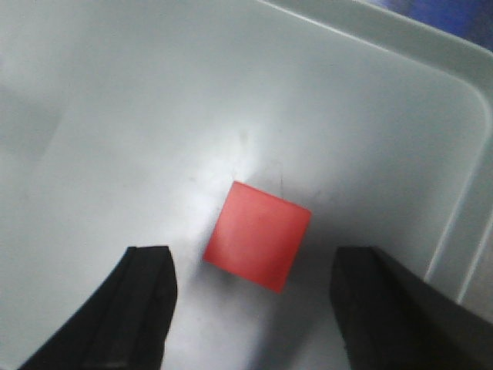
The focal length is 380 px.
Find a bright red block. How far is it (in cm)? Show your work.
Location: (260, 227)
Endpoints: (241, 276), (273, 196)
Size in the image = √((273 - 241)² + (276 - 196)²) = 86 px
Real size ≈ 3.5 cm
Distance from the camera = focal length × real size / size in the image = 380 × 3.5 / 86 = 15.5 cm
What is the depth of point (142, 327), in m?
0.082
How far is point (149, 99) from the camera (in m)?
0.200
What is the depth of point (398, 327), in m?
0.080
